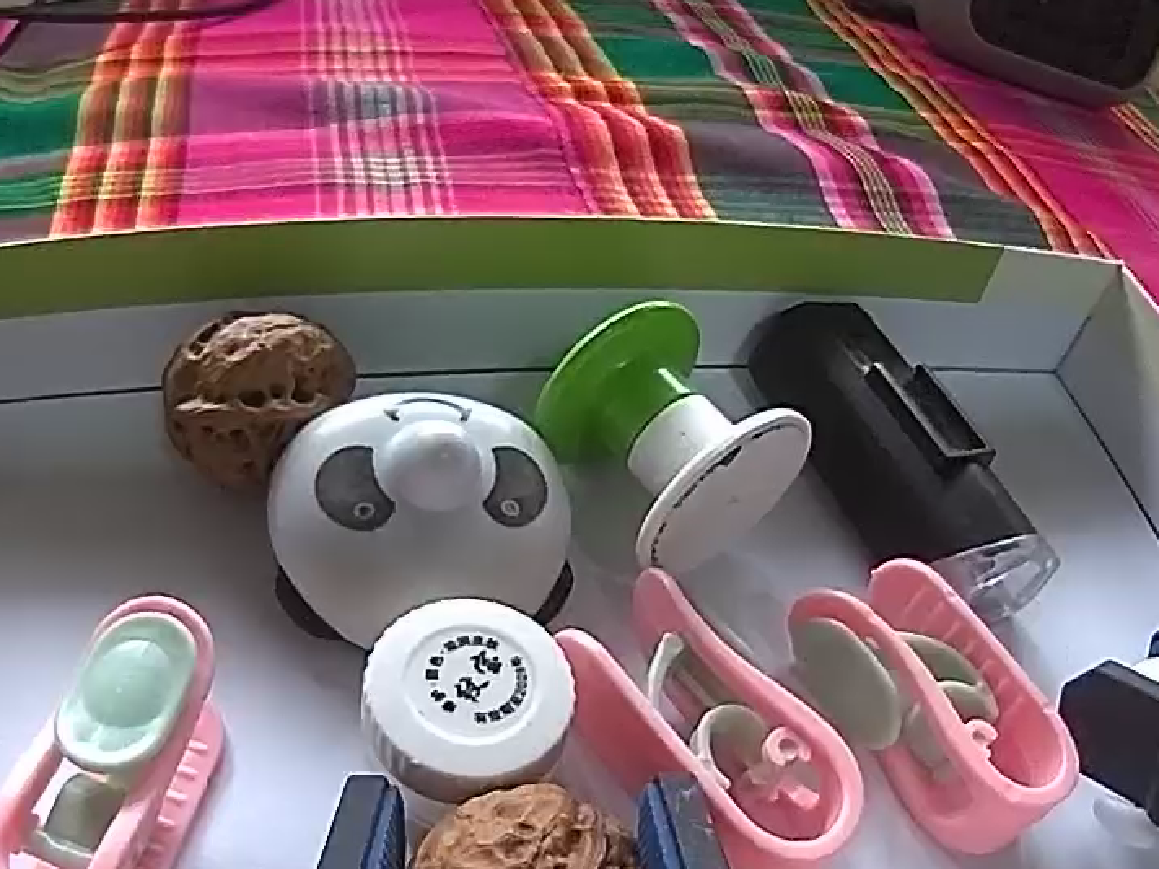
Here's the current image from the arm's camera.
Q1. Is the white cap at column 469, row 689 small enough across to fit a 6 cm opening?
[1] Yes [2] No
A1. 1

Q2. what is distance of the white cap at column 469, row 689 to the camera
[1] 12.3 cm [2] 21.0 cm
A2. 1

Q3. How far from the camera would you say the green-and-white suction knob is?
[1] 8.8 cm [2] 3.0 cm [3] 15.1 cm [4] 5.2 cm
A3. 3

